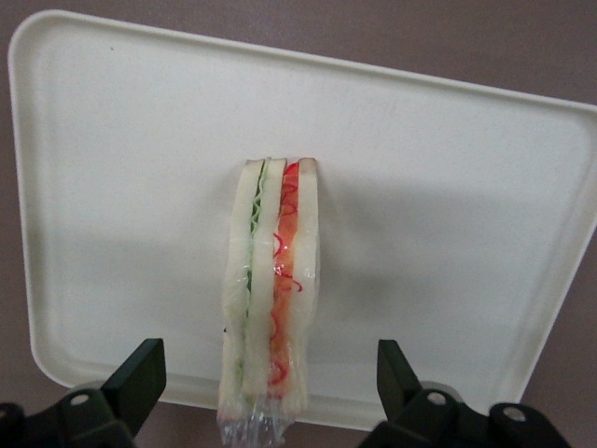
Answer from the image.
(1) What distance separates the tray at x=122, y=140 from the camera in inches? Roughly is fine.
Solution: The depth is 9in.
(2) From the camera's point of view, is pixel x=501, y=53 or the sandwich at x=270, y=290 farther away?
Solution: Pixel x=501, y=53 is farther.
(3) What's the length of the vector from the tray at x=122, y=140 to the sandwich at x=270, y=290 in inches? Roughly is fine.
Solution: Roughly 6in in a straight line.
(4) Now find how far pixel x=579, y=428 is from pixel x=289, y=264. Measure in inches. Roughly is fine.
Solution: Best guess: 12in.
